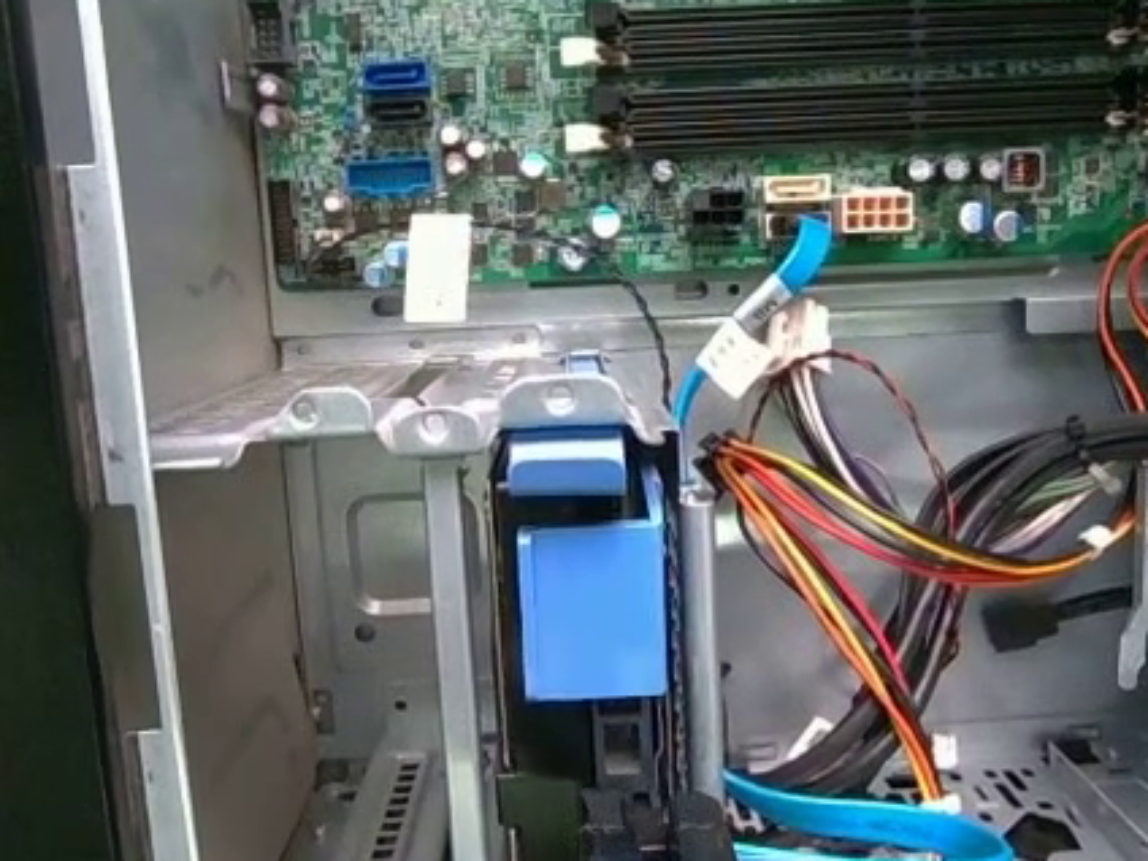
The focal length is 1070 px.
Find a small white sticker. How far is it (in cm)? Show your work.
Position in the image: (437, 269)
Edges: (434, 322), (441, 211)
Apparent size = √((441 − 434)² + (322 − 211)²) = 111 px
Real size ≈ 2.5 cm
Distance from the camera = focal length × real size ÷ apparent size = 1070 × 2.5 ÷ 111 = 24.1 cm
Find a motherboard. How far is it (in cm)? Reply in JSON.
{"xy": [854, 120], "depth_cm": 28.0}
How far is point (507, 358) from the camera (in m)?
0.29
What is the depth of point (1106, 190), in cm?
28.9
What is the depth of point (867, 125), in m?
0.28
